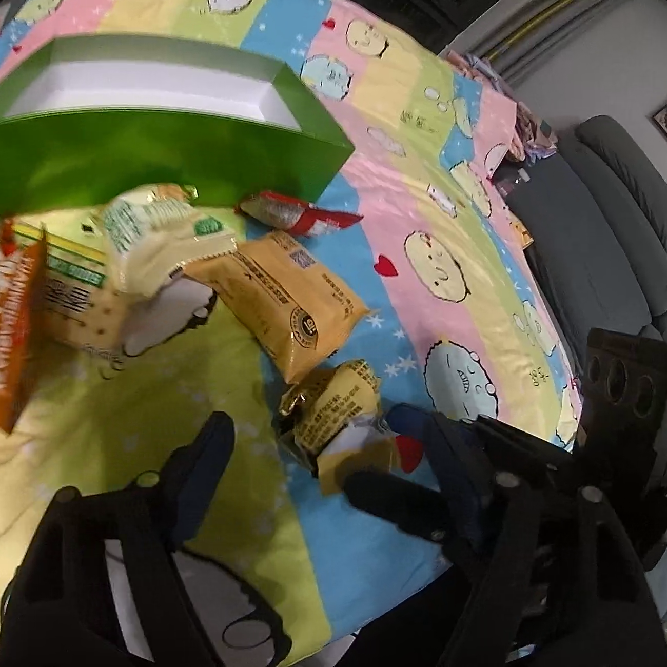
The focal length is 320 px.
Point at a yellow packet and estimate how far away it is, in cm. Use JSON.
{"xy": [294, 304], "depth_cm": 15.6}
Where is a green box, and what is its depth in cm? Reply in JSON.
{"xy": [217, 137], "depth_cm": 16.4}
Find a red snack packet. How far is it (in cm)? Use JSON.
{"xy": [294, 216], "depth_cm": 19.8}
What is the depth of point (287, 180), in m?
0.224
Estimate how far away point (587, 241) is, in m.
0.657
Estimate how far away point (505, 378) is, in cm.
30.0
